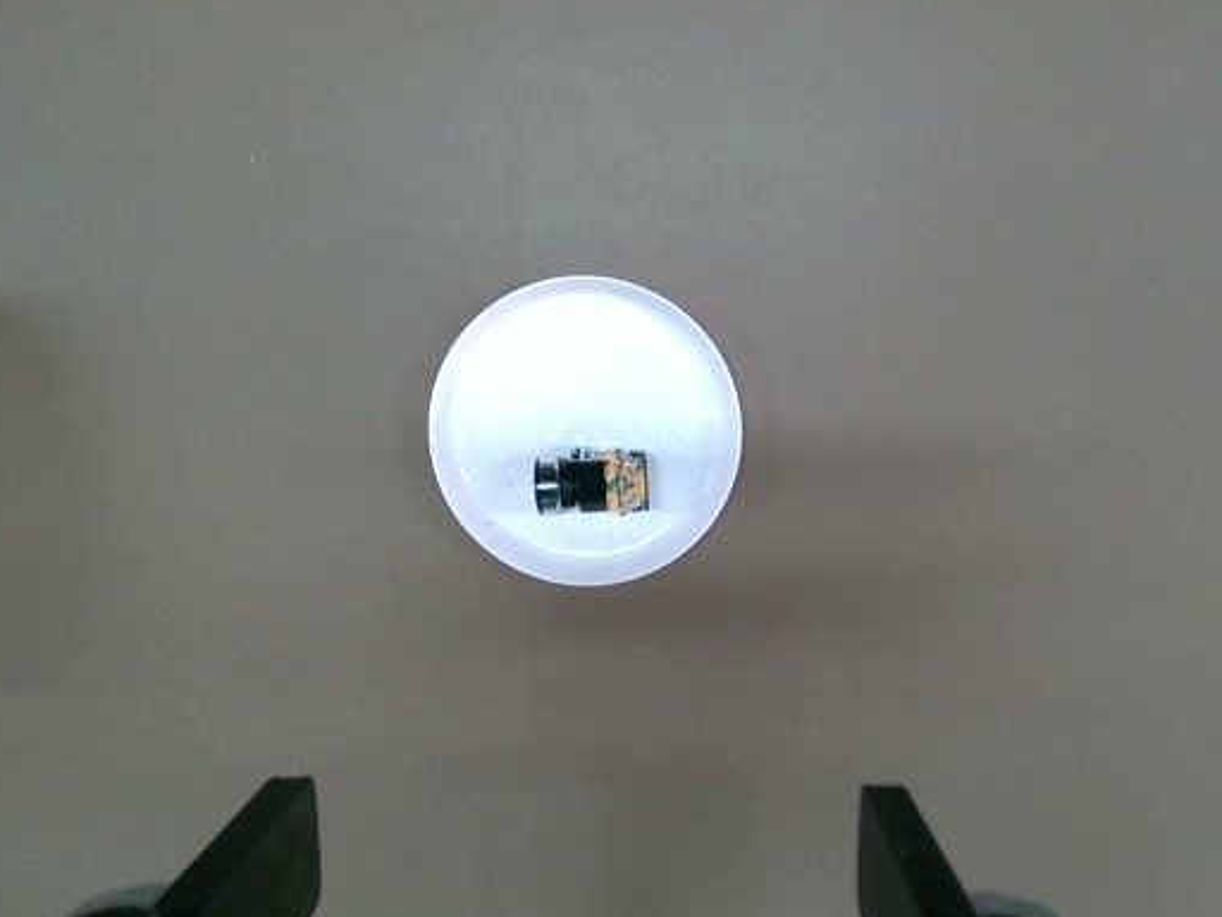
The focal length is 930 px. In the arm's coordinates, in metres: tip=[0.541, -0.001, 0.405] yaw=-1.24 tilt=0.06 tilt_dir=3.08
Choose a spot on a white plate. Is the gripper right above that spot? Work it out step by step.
White plate: at (574, 361)
Going straight down, the gripper lands at: (647, 460)
Offset right in the image ≈ -0.043 m
Offset up in the image ≈ 0.058 m
Image right, in the arm's axes = (cos(yaw), sin(yaw)) = (cos(-1.24), sin(-1.24)) = (0.325, -0.946)
Image up, in the arm's axes = (-sin(yaw), cos(yaw)) = (0.946, 0.325)
Move = offset right * image right + offset up * image up = -0.043 * (0.325, -0.946) + 0.058 * (0.946, 0.325) = (0.041, 0.060) m
New position = tip + move = (0.541, -0.001) + (0.041, 0.060) = (0.582, 0.059) m
Distance to move = sqrt(0.041^2 + 0.060^2) = 0.073 m
Lined up (within 0.02 m)? 0.073 >= 0.02, so no
